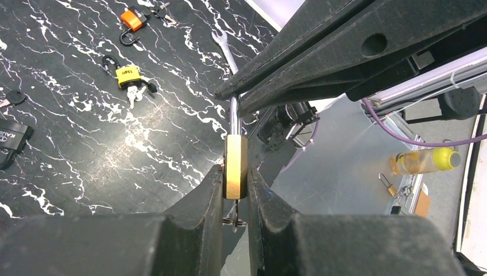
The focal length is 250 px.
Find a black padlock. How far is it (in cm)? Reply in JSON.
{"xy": [15, 132], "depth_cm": 43.8}
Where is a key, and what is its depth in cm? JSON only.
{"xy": [15, 97], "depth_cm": 46.9}
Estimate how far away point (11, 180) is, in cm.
44.1
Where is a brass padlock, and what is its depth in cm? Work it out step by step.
Location: (235, 145)
Edges: (234, 199), (236, 134)
Size in the image = √((236 - 234)² + (199 - 134)²) = 65 px
True size ≈ 3.1 cm
Depth = focal length · true size / size in the image = 250 · 3.1 / 65 = 11.9 cm
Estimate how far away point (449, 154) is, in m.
0.667
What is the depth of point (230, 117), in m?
0.132
